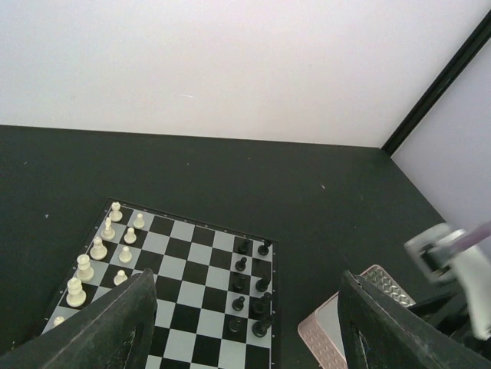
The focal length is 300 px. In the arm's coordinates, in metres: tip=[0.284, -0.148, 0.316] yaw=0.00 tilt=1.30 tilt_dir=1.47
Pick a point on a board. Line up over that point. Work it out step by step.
Board: pixel (192, 257)
Spot straight below the gripper: below the image
Error right in the image ~ 0.010 m
Error up in the image ~ 0.201 m
Image right, in the arm's axes = (cos(yaw), sin(yaw)) = (cos(0.00), sin(0.00)) = (1.000, 0.000)
Image up, in the arm's axes = (-sin(yaw), cos(yaw)) = (0.000, 1.000)
Move = error right * image right + error up * image up = 0.010 * (1.000, 0.000) + 0.201 * (0.000, 1.000) = (0.010, 0.201) m
Target = tip + move = (0.284, -0.148) + (0.010, 0.201) = (0.294, 0.053) m
Distance to move = sqrt(0.010**2 + 0.201**2) = 0.201 m
Lined up before moving (within 0.02 m)? 0.201 >= 0.02, so no
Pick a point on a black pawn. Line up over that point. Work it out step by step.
Black pawn: pixel (241, 264)
Spot straight below the gripper: below the image
Error right in the image ~ 0.081 m
Error up in the image ~ 0.197 m
Image right, in the arm's axes = (cos(yaw), sin(yaw)) = (cos(0.00), sin(0.00)) = (1.000, 0.000)
Image up, in the arm's axes = (-sin(yaw), cos(yaw)) = (0.000, 1.000)
Move = error right * image right + error up * image up = 0.081 * (1.000, 0.000) + 0.197 * (0.000, 1.000) = (0.081, 0.197) m
Target = tip + move = (0.284, -0.148) + (0.081, 0.197) = (0.365, 0.049) m
Distance to move = sqrt(0.081**2 + 0.197**2) = 0.213 m
Lined up before moving (within 0.02 m)? 0.213 >= 0.02, so no
